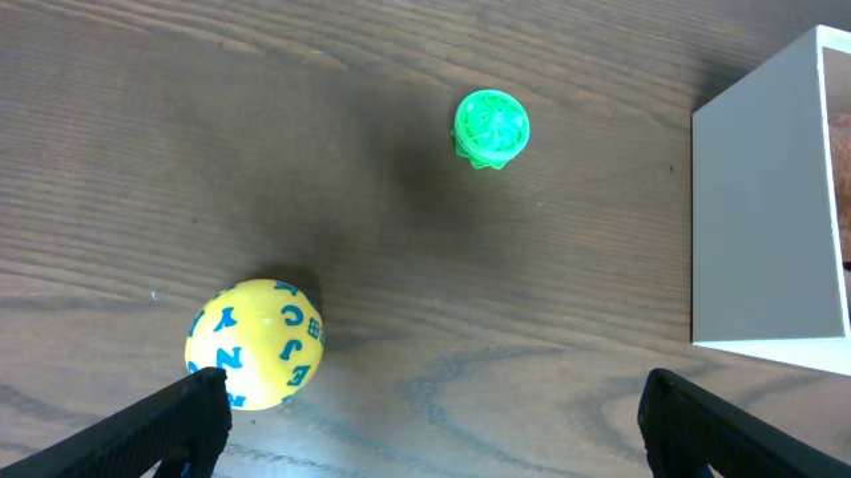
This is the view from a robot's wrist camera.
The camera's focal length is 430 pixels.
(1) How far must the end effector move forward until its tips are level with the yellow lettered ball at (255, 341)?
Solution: 0.084 m
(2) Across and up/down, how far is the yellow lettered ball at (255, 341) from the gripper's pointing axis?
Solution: 0.078 m to the left, 0.056 m down
